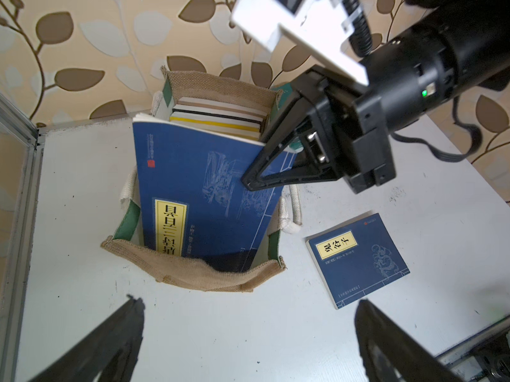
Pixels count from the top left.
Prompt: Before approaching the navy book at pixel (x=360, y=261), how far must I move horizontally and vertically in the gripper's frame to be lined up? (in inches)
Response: 9.2 right, 9.5 down

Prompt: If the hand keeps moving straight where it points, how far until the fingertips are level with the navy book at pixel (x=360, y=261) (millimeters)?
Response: 274

